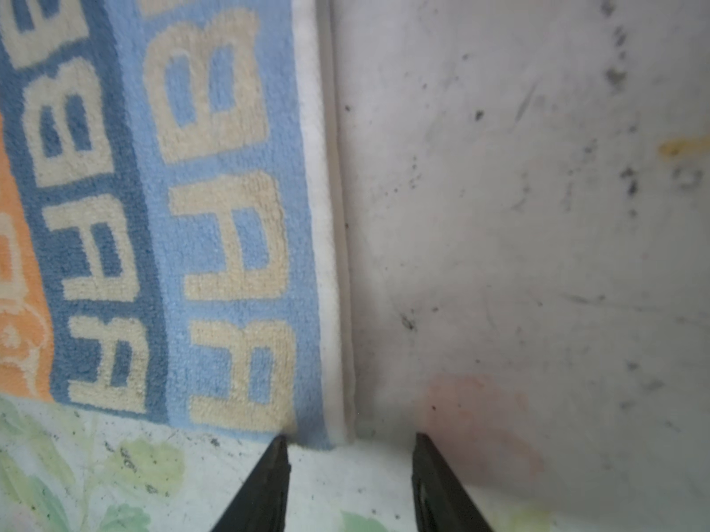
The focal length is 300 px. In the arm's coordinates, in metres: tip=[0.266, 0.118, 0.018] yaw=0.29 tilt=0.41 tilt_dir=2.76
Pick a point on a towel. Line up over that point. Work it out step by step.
Towel: at (140, 287)
Going straight down, the gripper lands at: (354, 433)
Gap right in the picture ≈ -0.071 m
Gap up in the picture ≈ 0.046 m
Picture right, in the arm's axes = (cos(yaw), sin(yaw)) = (cos(0.29), sin(0.29)) = (0.958, 0.286)
Picture up, in the arm's axes = (-sin(yaw), cos(yaw)) = (-0.286, 0.958)
Move = gap right × picture right + gap up × picture up = -0.071 × (0.958, 0.286) + 0.046 × (-0.286, 0.958) = (-0.081, 0.024) m
New position = tip + move = (0.266, 0.118) + (-0.081, 0.024) = (0.185, 0.142) m
Distance to move = √((-0.081)² + 0.024²) = 0.084 m
Already lined up (within 0.02 m)? 0.084 ≥ 0.02, so no
